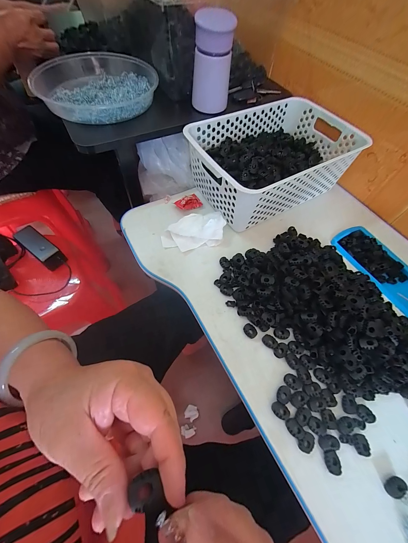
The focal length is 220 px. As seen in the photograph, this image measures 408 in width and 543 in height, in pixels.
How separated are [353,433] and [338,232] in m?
0.348

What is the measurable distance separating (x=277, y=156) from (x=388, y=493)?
1.693 ft

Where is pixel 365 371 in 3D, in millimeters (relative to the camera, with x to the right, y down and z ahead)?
(216, 134, 300)

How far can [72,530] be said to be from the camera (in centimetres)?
17.9

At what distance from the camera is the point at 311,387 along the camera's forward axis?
0.298 m

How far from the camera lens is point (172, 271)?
0.383m

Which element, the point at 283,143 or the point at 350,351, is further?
the point at 283,143

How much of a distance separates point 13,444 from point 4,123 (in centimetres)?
77.5

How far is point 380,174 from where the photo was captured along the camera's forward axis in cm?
45.9

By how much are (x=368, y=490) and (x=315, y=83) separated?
75.7 centimetres

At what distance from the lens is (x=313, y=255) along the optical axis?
0.378 meters

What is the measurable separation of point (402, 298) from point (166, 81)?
25.08 inches

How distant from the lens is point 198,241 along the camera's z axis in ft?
1.362

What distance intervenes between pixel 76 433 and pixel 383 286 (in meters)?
0.495

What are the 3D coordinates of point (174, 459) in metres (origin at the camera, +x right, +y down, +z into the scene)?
(-0.017, 0.107, 0.127)

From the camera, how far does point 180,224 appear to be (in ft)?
1.386

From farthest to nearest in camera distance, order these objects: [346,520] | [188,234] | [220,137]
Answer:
[220,137] → [188,234] → [346,520]

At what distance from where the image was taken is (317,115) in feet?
1.634

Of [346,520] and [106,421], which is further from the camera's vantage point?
[346,520]

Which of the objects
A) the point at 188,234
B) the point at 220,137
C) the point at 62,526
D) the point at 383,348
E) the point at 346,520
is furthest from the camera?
the point at 220,137

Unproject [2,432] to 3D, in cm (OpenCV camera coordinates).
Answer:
(-16.4, 13.2, 18.3)

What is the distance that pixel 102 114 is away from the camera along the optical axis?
0.415m

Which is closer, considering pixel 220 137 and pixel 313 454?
pixel 313 454
